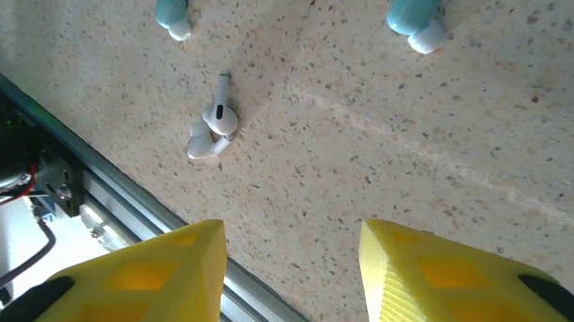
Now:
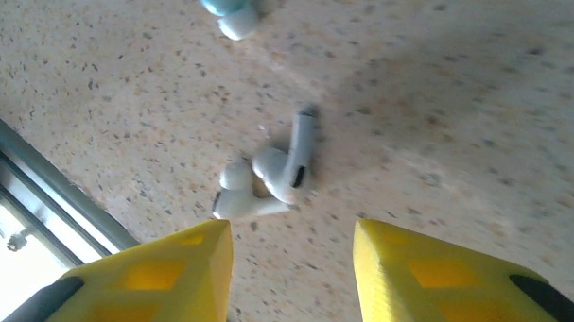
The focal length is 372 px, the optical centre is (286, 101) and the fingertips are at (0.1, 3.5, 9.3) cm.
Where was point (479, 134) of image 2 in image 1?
[306, 60]
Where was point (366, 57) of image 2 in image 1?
[243, 32]
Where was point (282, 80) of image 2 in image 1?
[210, 60]
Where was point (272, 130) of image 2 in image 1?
[213, 94]
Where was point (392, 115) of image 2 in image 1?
[264, 63]
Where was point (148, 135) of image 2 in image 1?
[156, 120]
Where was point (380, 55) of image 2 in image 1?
[249, 29]
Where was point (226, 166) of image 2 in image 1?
[193, 124]
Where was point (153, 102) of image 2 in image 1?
[155, 96]
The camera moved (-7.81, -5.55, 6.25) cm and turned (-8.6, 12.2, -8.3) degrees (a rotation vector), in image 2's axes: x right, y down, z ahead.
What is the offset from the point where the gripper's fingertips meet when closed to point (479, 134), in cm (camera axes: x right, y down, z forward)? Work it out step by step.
Match in image 1: (306, 60)
Lens distortion: small
Without the rotation = (306, 60) rotated by (8.6, -12.2, 8.3) degrees = (236, -1)
Parallax in x = 236 − 479 = -243 px
Pixels from centre = 236 − 286 = -50 px
Depth = (focal length × move right − pixels from centre × move ahead) ÷ parallax = (372 × (-7.81) − (-50) × 6.25) ÷ (-243) = (-2905.32 − (-312.5)) ÷ (-243) = -2592.82 ÷ (-243) = 10.7 cm
Right of the camera = (x − centre x) × depth ÷ focal length = (479 − 286) × 10.7 ÷ 372 = 5.6 cm
Down from the camera = (y − centre y) × depth ÷ focal length = (134 − 101) × 10.7 ÷ 372 = 0.9 cm
From the fingertips = (right, down, depth) − fingertips = (5.6, 0.9, 10.7) − (0.1, 3.5, 9.3) = (5.5, -2.6, 1.4) cm
Would closing now pinch that exact spot? no
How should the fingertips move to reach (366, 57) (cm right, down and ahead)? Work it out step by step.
Match in image 1: (243, 32)
Lens distortion: small
Without the rotation = (243, 32) rotated by (8.6, -12.2, 8.3) degrees = (172, -45)
Parallax in x = 172 − 366 = -194 px
Pixels from centre = 172 − 286 = -114 px
Depth = (focal length × move right − pixels from centre × move ahead) ÷ parallax = (372 × (-7.81) − (-114) × 6.25) ÷ (-194) = (-2905.32 − (-712.5)) ÷ (-194) = -2192.82 ÷ (-194) = 11.3 cm
Right of the camera = (x − centre x) × depth ÷ focal length = (366 − 286) × 11.3 ÷ 372 = 2.4 cm
Down from the camera = (y − centre y) × depth ÷ focal length = (57 − 101) × 11.3 ÷ 372 = -1.3 cm
From the fingertips = (right, down, depth) − fingertips = (2.4, -1.3, 11.3) − (0.1, 3.5, 9.3) = (2.3, -4.8, 2.0) cm
Would closing now pinch that exact spot? no
